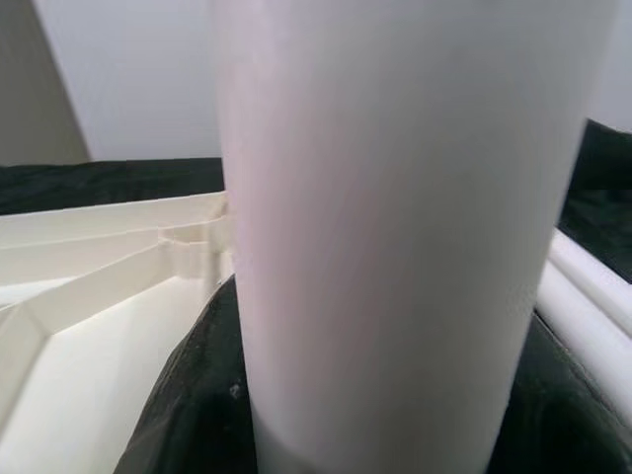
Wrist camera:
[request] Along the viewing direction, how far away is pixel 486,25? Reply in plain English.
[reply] 1.7 inches.
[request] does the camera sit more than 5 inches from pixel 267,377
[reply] no
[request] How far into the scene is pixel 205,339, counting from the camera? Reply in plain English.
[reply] The camera is 2.5 inches from pixel 205,339.
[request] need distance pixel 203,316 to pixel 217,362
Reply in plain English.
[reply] Close to 0.4 inches.
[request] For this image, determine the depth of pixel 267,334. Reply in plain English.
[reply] Its depth is about 2.2 inches.
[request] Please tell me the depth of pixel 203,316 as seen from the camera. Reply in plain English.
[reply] I'd say 2.7 inches.
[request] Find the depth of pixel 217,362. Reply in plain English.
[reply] I'd estimate 2.3 inches.
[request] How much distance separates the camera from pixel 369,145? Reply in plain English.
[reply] Around 1.8 inches.
